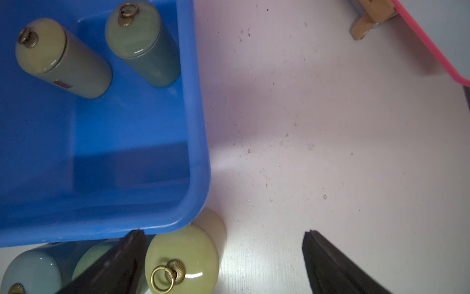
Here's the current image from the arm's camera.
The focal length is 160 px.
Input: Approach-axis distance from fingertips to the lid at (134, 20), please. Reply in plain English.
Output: Moving straight along its axis, the tool tip reaches the level of the lid at (134, 20) after 196 mm.
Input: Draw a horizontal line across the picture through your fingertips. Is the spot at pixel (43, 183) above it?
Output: Yes.
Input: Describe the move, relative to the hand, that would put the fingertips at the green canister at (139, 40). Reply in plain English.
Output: My fingers reach the green canister at (139, 40) once I move 118 mm left, 108 mm up and 189 mm forward.
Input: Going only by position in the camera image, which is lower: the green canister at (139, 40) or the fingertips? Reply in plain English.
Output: In the camera image, the fingertips appear lower than the green canister at (139, 40).
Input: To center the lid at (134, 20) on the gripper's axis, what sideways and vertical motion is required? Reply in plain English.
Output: To line the gripper up with the lid at (134, 20) in its own frame, it should move 123 mm left and 129 mm up.
